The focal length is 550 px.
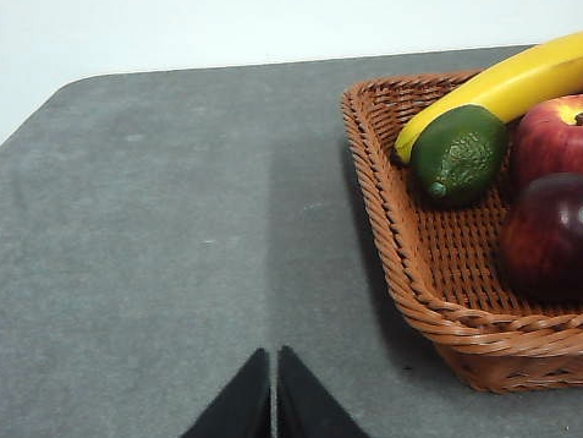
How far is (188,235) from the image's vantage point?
0.380 m

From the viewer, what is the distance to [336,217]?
0.389 meters

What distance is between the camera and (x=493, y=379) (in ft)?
0.796

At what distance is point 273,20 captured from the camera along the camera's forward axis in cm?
68.0

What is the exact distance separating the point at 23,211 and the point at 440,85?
33.8cm

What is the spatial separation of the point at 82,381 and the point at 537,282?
0.229 m

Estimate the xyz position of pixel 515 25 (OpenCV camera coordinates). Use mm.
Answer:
(273, -237, 697)

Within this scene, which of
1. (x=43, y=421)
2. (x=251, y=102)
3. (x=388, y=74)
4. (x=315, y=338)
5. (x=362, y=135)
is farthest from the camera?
(x=388, y=74)

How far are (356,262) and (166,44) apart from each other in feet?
1.522

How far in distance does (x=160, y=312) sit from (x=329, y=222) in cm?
13.3

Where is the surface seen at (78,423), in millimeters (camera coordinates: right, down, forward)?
(-97, 94, 251)

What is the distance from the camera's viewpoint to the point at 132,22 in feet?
2.216

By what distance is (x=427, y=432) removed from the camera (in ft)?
0.786

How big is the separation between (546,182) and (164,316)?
0.696 ft

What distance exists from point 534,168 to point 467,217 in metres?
0.051

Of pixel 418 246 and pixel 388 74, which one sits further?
pixel 388 74

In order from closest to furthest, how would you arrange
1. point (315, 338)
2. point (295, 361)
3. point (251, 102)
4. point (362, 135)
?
point (295, 361), point (315, 338), point (362, 135), point (251, 102)

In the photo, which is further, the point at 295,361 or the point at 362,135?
the point at 362,135

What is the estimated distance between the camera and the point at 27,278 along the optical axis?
346mm

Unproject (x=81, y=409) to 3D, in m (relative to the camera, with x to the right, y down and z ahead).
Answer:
(-0.099, 0.090, 0.258)

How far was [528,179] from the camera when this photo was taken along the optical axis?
33.4cm

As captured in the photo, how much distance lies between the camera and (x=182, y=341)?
0.293 m
